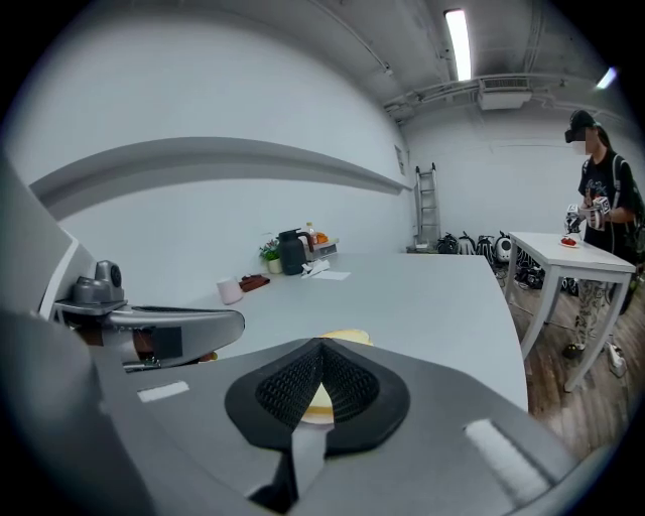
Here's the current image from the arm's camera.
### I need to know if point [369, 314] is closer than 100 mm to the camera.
Nope.

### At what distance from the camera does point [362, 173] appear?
1488 mm.

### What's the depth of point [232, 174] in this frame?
686 mm.

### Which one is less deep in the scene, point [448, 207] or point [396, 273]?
Point [396, 273].

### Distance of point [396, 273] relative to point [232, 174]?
921 mm.

